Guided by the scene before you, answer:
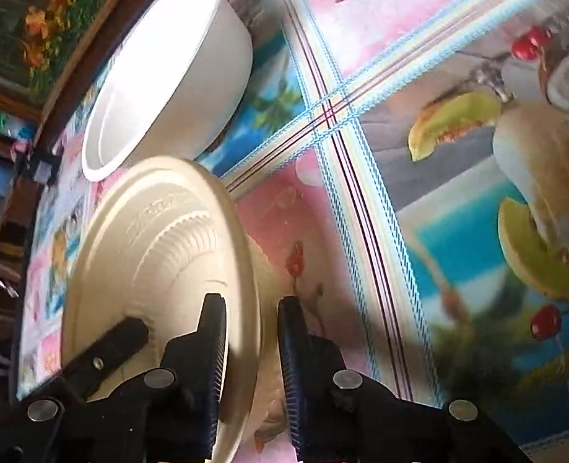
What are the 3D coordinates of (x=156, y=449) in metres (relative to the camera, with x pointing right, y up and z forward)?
(-0.024, -0.044, 0.065)

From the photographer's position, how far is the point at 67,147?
0.544m

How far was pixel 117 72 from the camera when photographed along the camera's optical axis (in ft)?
0.826

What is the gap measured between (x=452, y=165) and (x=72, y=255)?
37.5 centimetres

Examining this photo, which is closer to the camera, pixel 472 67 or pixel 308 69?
pixel 472 67

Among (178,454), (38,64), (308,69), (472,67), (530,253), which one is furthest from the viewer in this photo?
(38,64)

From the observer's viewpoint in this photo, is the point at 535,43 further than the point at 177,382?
Yes

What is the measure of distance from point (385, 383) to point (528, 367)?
0.149ft

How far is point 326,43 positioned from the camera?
0.173m

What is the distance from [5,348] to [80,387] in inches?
173.87

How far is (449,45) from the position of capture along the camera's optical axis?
12.4 cm

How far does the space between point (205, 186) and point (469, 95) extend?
0.318 ft

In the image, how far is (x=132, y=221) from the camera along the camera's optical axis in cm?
17.7

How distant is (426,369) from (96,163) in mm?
211

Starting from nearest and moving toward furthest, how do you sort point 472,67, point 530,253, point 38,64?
point 530,253 → point 472,67 → point 38,64

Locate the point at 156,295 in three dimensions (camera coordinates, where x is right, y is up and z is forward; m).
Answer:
(-0.066, -0.034, 0.189)

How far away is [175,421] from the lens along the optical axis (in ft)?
0.229

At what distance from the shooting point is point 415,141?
0.127 metres

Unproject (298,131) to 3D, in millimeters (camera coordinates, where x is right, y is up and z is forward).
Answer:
(7, 45, 170)

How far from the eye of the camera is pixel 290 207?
0.530ft

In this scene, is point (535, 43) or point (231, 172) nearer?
point (535, 43)

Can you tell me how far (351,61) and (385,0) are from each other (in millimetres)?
38

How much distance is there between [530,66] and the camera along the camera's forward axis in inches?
3.93
